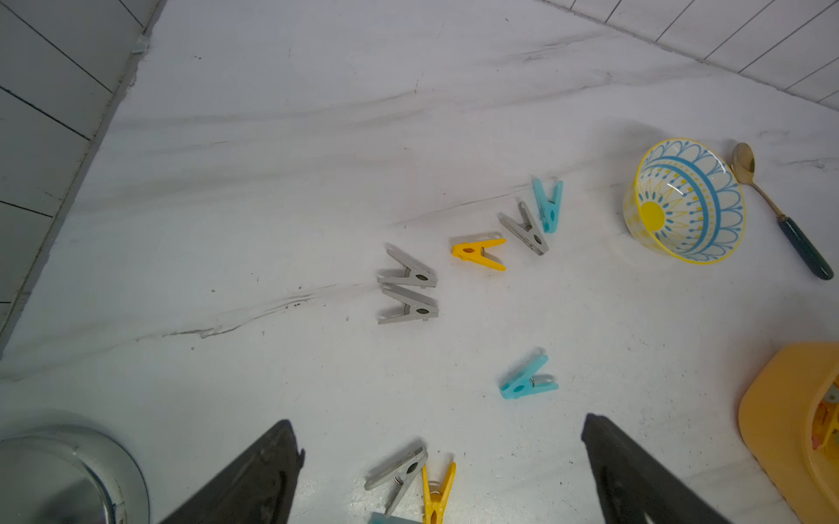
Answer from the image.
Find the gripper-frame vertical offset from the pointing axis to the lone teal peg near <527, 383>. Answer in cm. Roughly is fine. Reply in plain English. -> For the arm to point straight at the lone teal peg near <527, 383>, its up/down shift in the end effector's frame is 13 centimetres down.
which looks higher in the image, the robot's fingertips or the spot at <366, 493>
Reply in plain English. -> In the image, the robot's fingertips appear higher than the spot at <366, 493>.
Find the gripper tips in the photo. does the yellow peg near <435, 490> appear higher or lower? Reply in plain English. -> In the photo, the yellow peg near <435, 490> appears lower than the gripper tips.
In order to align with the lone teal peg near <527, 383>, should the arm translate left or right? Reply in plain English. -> The answer is right.
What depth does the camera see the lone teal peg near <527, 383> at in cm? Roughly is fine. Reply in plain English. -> Close to 28 centimetres.
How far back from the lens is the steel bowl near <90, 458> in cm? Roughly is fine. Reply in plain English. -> About 21 centimetres.
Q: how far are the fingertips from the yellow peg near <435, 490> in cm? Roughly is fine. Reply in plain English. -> My estimate: 21 centimetres.
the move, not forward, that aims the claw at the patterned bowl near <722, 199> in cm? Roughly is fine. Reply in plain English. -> Move 30 centimetres to the right and 1 centimetre up to align with the patterned bowl near <722, 199>.
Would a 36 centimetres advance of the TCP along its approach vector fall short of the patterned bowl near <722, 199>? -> no
